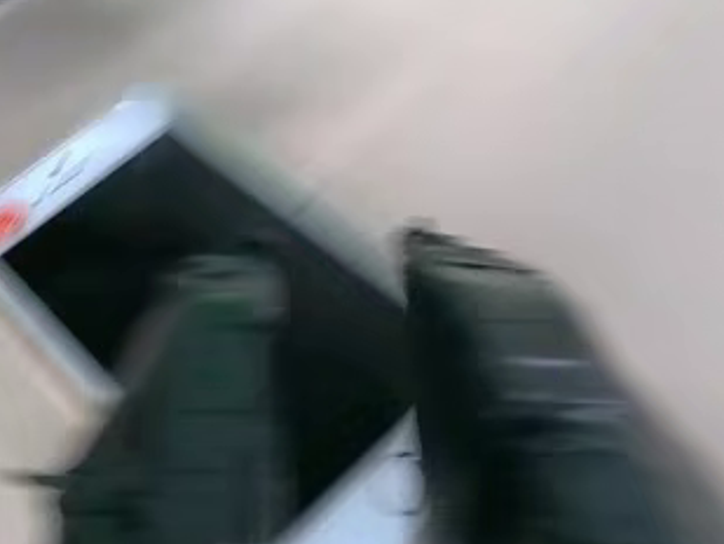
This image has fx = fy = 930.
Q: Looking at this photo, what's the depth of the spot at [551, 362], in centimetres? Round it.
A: 7
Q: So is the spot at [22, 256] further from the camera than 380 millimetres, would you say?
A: no
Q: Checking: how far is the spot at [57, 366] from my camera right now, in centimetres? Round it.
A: 16
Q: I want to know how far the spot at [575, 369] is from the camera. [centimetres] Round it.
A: 7
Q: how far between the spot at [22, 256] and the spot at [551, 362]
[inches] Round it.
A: 5
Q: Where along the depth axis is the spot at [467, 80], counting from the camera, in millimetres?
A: 187
